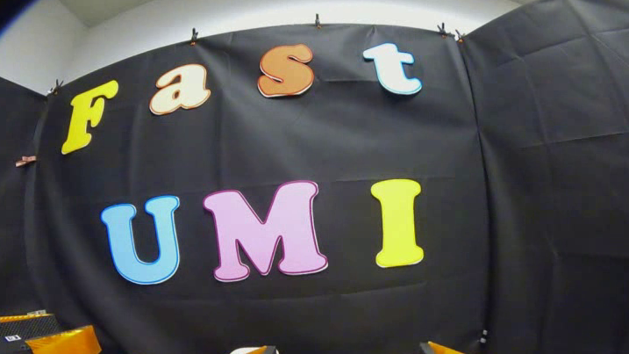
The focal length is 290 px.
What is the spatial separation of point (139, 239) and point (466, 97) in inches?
55.41

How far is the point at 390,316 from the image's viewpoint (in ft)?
2.682

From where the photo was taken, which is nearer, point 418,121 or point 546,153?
point 546,153

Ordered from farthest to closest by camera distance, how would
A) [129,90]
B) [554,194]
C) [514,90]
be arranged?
[129,90]
[514,90]
[554,194]

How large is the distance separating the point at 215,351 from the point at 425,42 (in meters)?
1.663

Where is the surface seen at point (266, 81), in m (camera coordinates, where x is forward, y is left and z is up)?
(1.001, 0.184, 0.410)

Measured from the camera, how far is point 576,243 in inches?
21.63

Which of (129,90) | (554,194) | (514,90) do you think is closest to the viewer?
(554,194)

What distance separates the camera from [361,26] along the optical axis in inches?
43.49

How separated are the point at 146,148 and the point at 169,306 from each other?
2.118 ft

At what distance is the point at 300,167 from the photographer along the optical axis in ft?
3.042

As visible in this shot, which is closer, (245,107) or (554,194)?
(554,194)

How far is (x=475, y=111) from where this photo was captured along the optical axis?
102.4cm

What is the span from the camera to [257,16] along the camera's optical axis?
1147mm

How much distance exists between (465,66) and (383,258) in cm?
102.0

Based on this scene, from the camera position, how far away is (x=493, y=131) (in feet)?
3.026

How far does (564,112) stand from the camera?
62.1 cm

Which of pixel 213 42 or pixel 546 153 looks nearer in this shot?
pixel 546 153

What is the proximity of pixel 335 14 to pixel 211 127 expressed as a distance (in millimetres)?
857

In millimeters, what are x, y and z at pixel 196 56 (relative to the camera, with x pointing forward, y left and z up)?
(1021, 501, 592)

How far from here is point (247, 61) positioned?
1.015 meters

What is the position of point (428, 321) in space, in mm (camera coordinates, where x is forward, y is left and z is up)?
(814, -396, -564)

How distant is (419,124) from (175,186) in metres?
0.895
